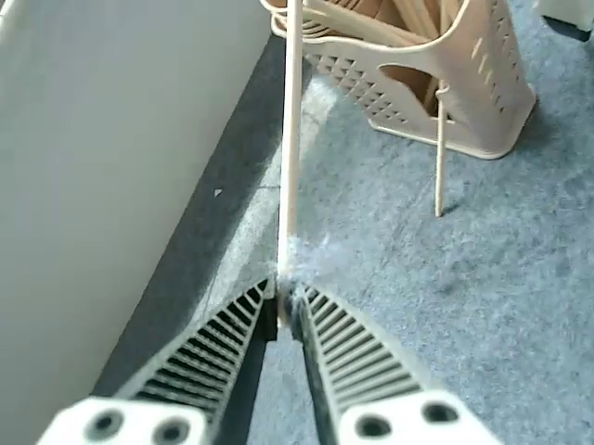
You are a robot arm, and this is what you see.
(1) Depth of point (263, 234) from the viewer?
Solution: 45.8 centimeters.
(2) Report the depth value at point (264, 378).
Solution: 40.5 centimeters.
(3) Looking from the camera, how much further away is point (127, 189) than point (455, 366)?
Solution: 19.0 centimeters.
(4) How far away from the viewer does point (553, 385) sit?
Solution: 27.9 centimeters.
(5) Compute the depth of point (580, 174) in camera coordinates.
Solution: 30.4 centimeters.
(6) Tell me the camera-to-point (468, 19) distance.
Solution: 23.5 centimeters.
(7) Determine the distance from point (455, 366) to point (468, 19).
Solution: 23.6 centimeters.
